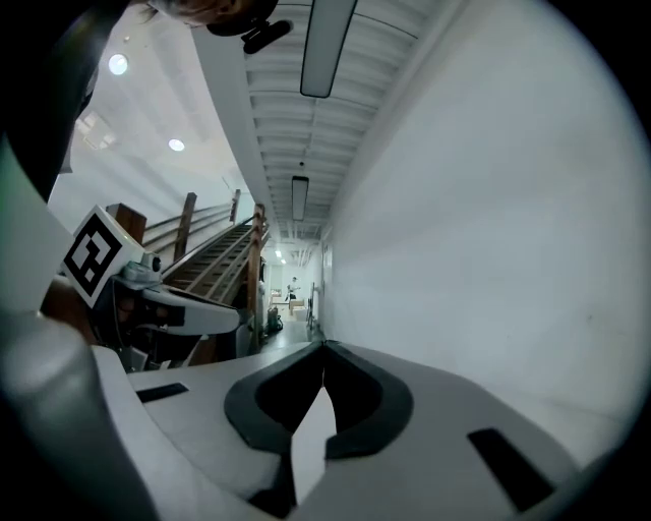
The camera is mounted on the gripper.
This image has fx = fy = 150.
By how much does the camera's distance to pixel column 349, row 335 exceed its distance to pixel column 381, row 214?
0.61 meters

By how much does the camera's distance to pixel column 367, row 283 exceed its distance to pixel column 432, row 201?
0.74 meters

By how much does the camera's distance to pixel column 303, row 208 exceed its distance to pixel column 208, row 345?
1.34 meters

What is the distance between the camera and pixel column 366, row 328?
1.34 meters

How far apart, point to point, are pixel column 367, row 283 and pixel column 349, row 335?
0.80 meters

